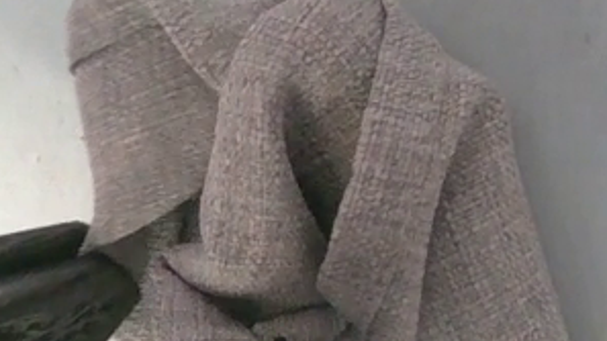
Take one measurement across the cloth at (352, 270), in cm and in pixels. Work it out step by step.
Real size: about 7.4 cm
Endpoints: (120, 340), (529, 218)
Size in the image = sqrt((529 - 120)^2 + (340 - 218)^2) = 427 px
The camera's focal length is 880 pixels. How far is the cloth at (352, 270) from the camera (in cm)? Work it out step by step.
Depth = focal length * real size / size in the image = 880 * 7.4 / 427 = 15.3 cm
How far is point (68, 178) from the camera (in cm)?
22.5
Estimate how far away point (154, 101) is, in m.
0.145
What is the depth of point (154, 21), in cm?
14.3
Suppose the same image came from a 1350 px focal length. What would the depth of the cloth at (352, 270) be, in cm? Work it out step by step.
Depth = focal length * real size / size in the image = 1350 * 7.4 / 427 = 23.4 cm
